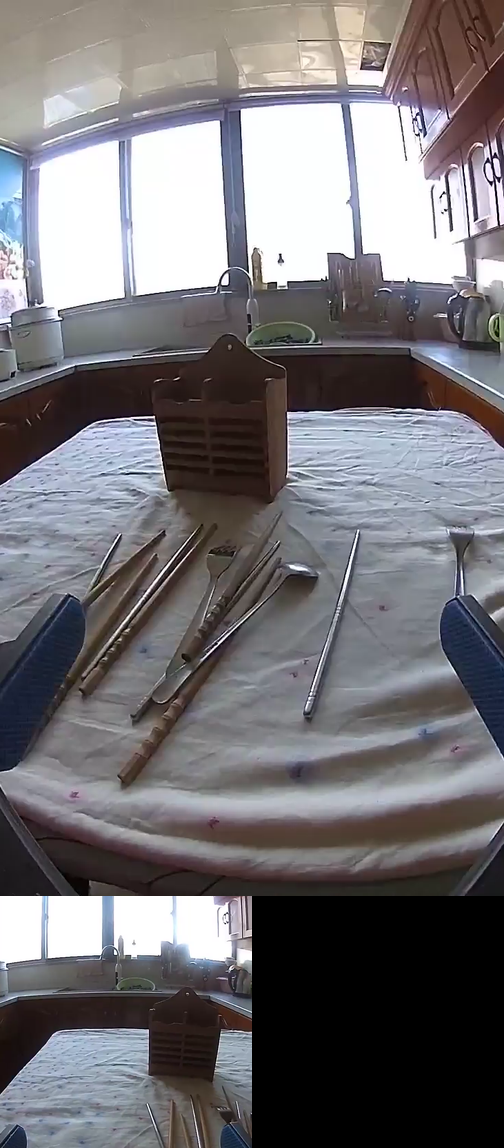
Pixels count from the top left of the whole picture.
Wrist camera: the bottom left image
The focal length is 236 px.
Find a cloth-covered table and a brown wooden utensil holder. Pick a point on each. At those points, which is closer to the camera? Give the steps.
Cloth-covered table: pixel (76, 1111), depth ~ 37.1 cm
Brown wooden utensil holder: pixel (183, 1035), depth ~ 45.6 cm
Depths: 37.1 < 45.6
Closer: cloth-covered table
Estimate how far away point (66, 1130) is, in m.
0.324
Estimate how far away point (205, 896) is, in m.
1.768
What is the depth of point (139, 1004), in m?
1.619
